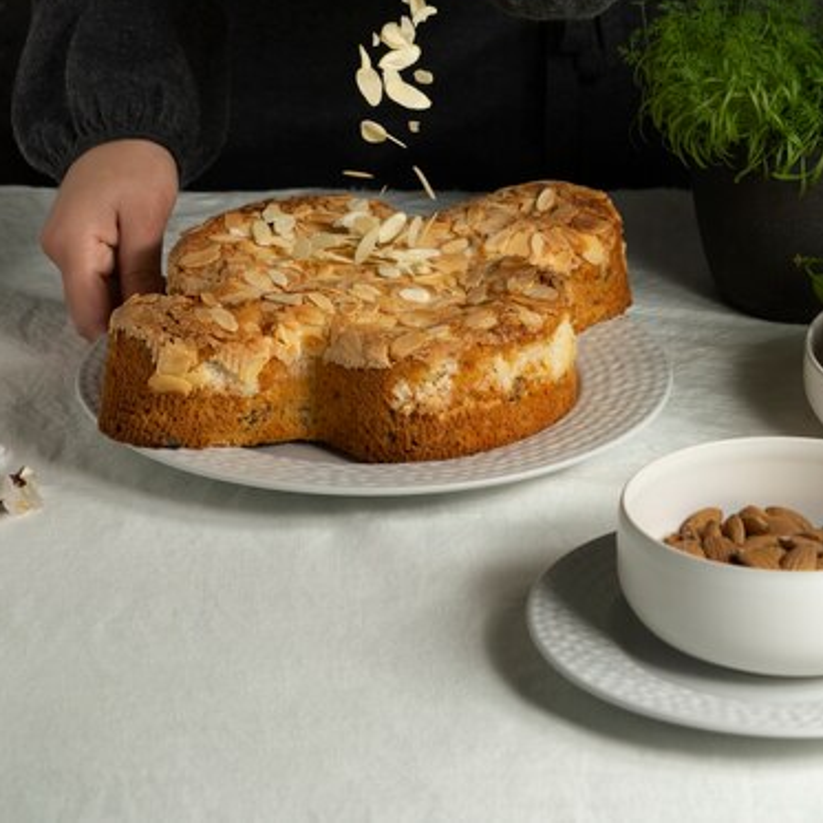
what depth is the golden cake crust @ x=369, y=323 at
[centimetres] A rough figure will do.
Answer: About 145 centimetres
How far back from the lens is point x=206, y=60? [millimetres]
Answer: About 1780 millimetres
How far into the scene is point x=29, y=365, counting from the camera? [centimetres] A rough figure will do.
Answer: About 159 centimetres
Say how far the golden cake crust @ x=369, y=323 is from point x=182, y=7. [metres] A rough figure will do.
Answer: About 0.39 metres
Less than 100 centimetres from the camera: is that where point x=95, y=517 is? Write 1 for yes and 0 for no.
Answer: 0
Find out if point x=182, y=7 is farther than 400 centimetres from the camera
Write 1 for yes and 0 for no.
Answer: 0
